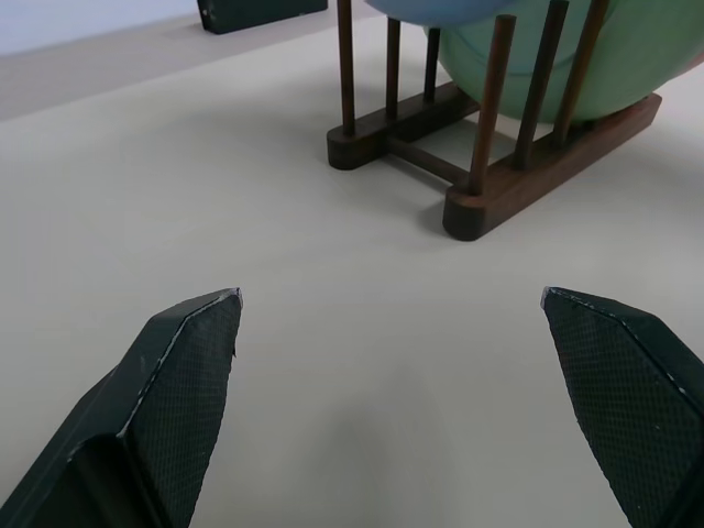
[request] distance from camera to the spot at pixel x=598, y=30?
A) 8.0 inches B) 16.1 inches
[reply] A
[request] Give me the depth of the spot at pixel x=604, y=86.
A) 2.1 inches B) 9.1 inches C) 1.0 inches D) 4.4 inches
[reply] B
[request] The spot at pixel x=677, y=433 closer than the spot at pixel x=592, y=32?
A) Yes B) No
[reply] A
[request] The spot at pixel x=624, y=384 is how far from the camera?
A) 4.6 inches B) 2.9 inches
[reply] B
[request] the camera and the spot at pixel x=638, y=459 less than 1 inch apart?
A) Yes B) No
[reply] B
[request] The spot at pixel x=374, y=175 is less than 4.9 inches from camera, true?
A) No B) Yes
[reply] A
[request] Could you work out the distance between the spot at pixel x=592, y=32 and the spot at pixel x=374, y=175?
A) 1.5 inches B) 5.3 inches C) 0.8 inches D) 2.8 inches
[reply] B
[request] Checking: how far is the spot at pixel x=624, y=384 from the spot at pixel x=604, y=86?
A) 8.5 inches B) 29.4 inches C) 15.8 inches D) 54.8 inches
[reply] A
